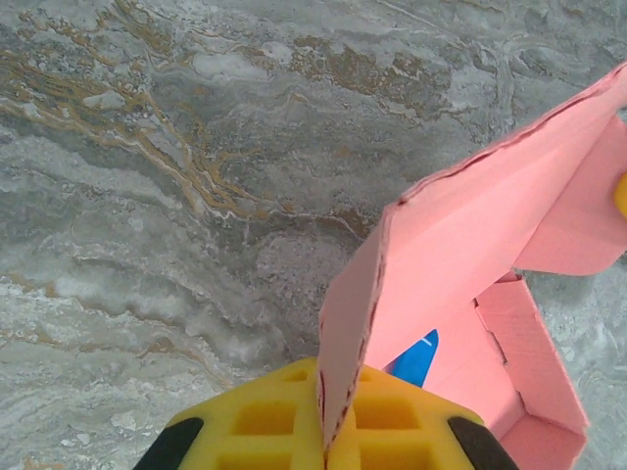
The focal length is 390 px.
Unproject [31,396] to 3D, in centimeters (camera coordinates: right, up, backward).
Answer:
(-11.5, -6.5, -15.3)

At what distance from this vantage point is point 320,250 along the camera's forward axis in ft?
0.704

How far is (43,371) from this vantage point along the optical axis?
0.155 m

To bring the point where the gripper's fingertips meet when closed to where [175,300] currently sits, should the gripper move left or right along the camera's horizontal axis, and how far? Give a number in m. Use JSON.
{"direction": "left", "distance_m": 0.068}

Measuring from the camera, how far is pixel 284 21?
0.217 metres

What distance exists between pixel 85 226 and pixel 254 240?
0.249 ft

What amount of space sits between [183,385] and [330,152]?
0.473 feet

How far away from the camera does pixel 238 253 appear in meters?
0.194

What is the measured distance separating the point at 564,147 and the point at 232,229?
0.476ft

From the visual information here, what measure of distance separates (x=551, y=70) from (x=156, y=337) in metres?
0.361

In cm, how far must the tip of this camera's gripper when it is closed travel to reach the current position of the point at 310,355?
11.7

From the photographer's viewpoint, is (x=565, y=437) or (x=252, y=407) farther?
(x=565, y=437)

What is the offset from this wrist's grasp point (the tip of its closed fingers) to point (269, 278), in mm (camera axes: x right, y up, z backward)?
(-26, 13, -107)

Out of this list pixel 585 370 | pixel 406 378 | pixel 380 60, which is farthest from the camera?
pixel 585 370

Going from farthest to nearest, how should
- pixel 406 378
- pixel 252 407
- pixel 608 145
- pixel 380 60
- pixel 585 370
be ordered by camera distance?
1. pixel 585 370
2. pixel 380 60
3. pixel 406 378
4. pixel 608 145
5. pixel 252 407

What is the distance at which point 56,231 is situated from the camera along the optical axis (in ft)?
0.530

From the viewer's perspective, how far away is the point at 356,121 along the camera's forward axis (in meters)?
0.232

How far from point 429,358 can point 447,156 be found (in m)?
0.134

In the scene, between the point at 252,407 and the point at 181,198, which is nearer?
the point at 252,407

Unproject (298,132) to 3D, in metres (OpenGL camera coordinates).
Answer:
(-0.011, 0.057, -0.215)

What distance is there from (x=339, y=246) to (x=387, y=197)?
0.152 ft

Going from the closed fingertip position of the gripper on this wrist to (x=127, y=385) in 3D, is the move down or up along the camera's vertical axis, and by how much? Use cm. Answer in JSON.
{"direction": "down", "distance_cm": 3.1}

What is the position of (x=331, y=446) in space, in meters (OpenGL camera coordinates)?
(0.002, -0.030, -0.055)

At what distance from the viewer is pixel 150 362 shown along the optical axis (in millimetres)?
172

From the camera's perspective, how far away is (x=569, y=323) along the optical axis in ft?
0.994

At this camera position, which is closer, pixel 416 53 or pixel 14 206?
pixel 14 206

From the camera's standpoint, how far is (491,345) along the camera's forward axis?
260 millimetres
